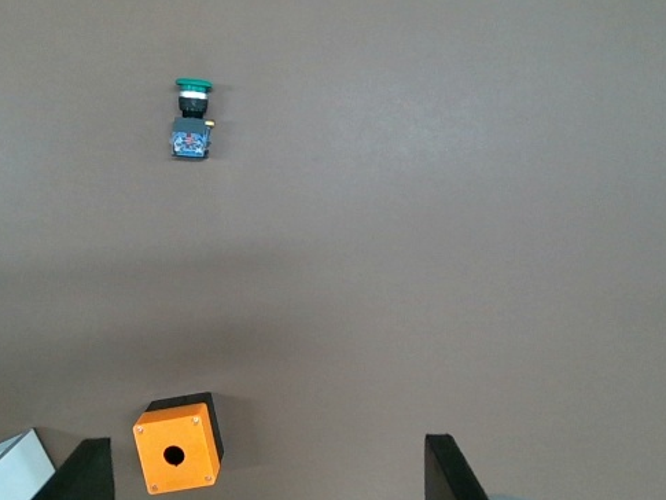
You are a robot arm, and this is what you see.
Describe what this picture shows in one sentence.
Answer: A push button with a green cap and an orange and black box with a hole in it lie apart on a plain grey-brown surface, with dark gripper fingers and part of a white object at the bottom edge.
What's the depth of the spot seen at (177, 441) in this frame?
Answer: Approximately 53.4 cm
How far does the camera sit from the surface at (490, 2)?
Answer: Approximately 54.6 cm
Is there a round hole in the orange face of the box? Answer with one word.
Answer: Yes
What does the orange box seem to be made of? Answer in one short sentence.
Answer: It seems to be made of plastic.
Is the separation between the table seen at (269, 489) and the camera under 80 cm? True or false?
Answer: True
